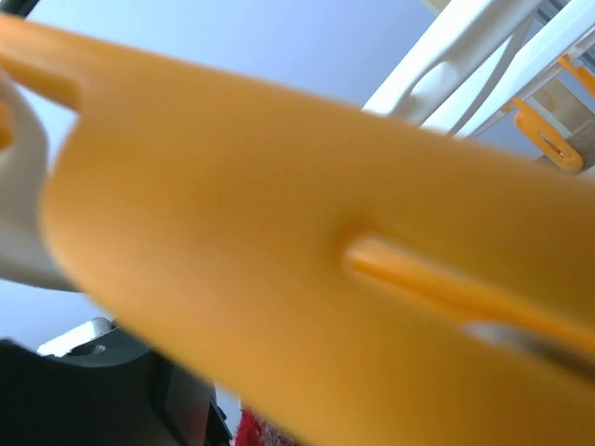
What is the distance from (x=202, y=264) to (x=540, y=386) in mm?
40

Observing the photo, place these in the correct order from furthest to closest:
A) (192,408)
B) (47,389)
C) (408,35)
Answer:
(408,35), (192,408), (47,389)

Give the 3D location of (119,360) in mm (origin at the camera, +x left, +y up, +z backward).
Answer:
(27, -21, -59)

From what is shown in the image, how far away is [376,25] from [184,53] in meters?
0.307

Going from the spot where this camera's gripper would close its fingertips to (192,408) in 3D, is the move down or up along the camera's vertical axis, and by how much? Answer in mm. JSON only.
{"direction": "down", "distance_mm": 23}

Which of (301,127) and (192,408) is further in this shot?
(192,408)

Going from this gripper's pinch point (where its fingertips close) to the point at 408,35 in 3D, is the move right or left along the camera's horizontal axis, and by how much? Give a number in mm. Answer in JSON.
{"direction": "right", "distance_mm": 188}

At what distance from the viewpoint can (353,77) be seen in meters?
0.651

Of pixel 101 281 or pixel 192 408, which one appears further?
pixel 192 408

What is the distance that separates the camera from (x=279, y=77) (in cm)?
63.9

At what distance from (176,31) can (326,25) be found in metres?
0.235

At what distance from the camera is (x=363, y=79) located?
2.143 ft

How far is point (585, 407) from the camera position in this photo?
32mm

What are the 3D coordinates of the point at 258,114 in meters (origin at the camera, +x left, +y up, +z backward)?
(0.005, 0.014, -0.054)

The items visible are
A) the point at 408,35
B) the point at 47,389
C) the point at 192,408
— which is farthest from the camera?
the point at 408,35

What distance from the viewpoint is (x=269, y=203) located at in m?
0.053

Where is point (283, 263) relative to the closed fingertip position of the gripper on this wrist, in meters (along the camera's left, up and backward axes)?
(-0.009, 0.015, 0.096)

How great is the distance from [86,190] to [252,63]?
2.057ft

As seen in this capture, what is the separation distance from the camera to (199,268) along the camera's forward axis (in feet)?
0.178

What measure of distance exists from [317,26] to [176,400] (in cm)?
65.7

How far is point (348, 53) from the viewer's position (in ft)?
2.118

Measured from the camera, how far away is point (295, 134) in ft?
0.174

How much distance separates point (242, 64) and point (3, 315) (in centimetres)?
57.1

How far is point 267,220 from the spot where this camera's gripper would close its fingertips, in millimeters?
98

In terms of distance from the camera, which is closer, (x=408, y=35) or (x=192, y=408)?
(x=192, y=408)

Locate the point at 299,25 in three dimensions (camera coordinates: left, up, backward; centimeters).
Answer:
(-0.3, 30.9, -63.1)

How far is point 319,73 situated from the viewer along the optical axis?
64.5 centimetres
